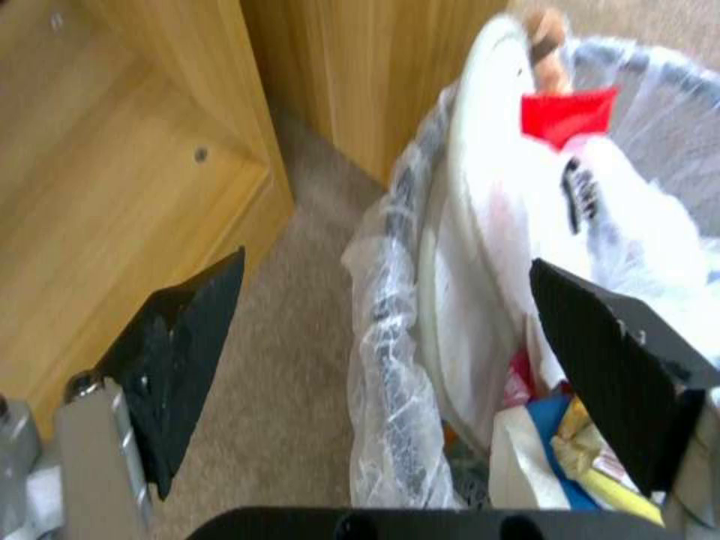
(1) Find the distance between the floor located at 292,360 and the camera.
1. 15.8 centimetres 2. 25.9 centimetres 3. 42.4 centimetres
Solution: 3
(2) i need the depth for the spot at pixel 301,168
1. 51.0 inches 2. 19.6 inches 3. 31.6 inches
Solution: 2
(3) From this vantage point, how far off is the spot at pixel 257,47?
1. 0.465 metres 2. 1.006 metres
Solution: 1
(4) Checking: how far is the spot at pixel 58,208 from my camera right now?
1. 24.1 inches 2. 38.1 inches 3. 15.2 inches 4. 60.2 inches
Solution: 3
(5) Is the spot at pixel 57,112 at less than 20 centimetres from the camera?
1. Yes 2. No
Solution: 2
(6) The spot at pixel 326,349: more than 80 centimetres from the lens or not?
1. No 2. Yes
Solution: 1
